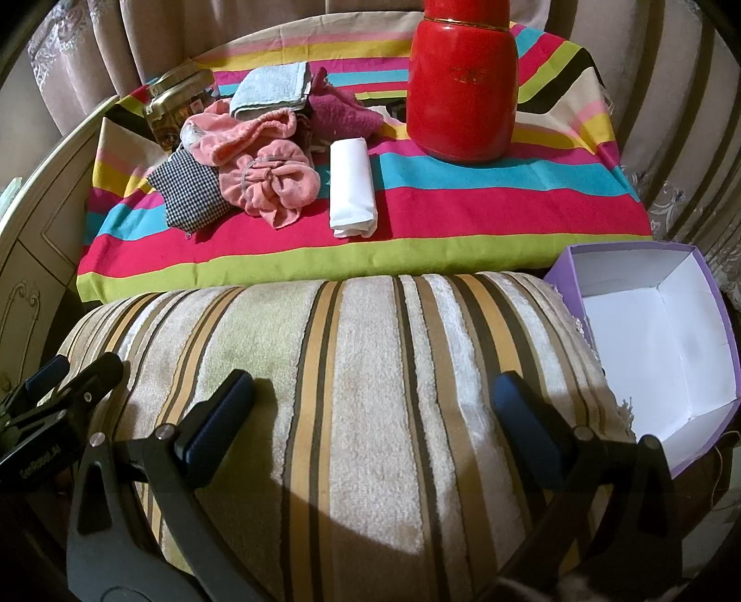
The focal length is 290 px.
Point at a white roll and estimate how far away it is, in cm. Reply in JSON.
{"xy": [352, 188], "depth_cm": 25.5}
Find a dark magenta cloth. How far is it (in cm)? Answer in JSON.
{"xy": [343, 109], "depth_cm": 28.2}
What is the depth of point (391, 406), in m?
0.10
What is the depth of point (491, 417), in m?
0.10
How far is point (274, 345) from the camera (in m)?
0.12
